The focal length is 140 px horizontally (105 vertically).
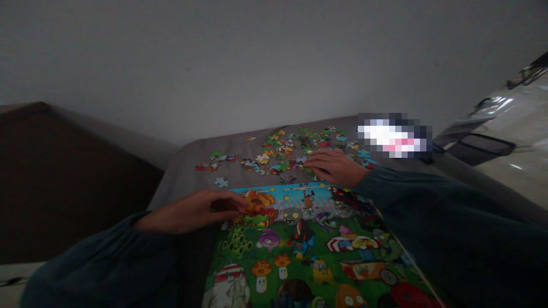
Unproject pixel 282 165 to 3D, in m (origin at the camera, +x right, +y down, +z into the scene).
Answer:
(0.012, 0.037, 0.350)

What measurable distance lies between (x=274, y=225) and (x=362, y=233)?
0.14 metres

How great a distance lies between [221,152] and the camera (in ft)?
1.33

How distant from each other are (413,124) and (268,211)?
1.664 ft

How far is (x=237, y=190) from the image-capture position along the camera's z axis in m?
0.30

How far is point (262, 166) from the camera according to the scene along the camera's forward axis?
1.156 ft

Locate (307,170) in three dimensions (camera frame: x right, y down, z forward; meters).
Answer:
(0.071, 0.051, 0.329)

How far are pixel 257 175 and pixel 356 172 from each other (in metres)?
0.21

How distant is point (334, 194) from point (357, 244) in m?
0.10

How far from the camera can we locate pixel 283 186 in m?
0.30

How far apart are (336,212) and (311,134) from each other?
0.945 ft

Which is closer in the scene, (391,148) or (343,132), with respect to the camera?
(391,148)

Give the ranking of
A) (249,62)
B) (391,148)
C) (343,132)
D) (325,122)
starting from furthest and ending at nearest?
1. (249,62)
2. (325,122)
3. (343,132)
4. (391,148)

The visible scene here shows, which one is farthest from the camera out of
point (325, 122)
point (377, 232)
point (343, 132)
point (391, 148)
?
point (325, 122)

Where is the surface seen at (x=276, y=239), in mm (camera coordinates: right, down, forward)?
(-3, 184, 223)

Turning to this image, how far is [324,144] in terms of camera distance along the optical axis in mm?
396

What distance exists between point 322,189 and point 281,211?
0.10 m

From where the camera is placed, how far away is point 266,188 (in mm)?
304

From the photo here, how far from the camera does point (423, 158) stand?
1.036 feet

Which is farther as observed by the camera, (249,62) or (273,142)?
(249,62)

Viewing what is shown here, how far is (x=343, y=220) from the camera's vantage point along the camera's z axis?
0.776 ft

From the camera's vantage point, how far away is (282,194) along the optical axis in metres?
0.29

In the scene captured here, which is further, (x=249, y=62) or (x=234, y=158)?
(x=249, y=62)
